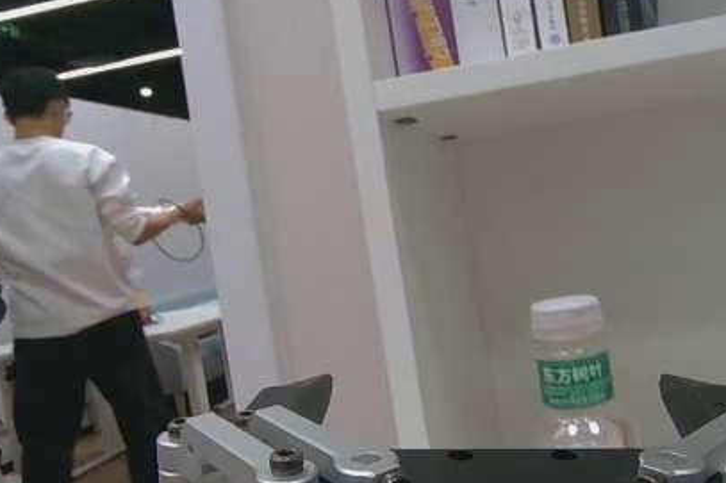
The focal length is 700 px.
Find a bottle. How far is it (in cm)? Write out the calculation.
Position in the image: (568, 325)
Edges: (540, 377), (611, 370)
Span in pixels = √((611 - 540)² + (377 - 370)²) = 71 px
Real span ≈ 3.9 cm
Depth = focal length × real span / span in pixels = 700 × 3.9 / 71 = 38.5 cm
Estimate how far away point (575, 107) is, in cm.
52.2
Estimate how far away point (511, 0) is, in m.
0.444
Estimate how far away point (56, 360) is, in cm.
201.9
